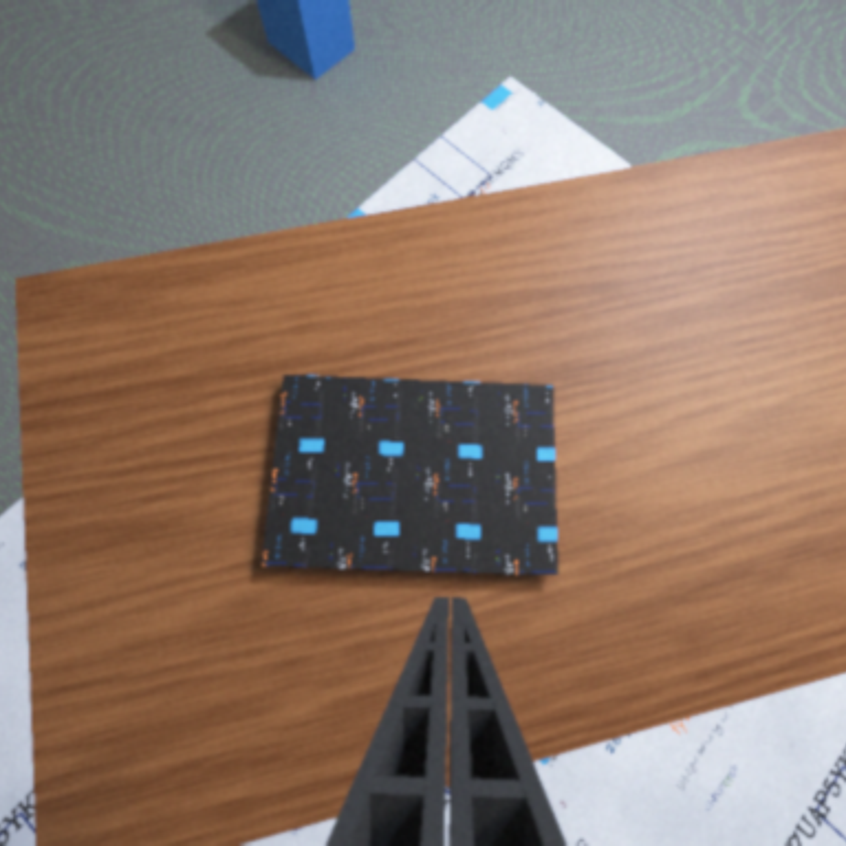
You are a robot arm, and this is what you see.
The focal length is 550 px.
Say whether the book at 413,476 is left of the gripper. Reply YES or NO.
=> YES
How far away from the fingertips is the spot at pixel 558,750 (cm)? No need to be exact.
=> Something like 23 cm.
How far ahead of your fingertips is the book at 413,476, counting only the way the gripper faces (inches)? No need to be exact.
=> 8 in from the fingertips.
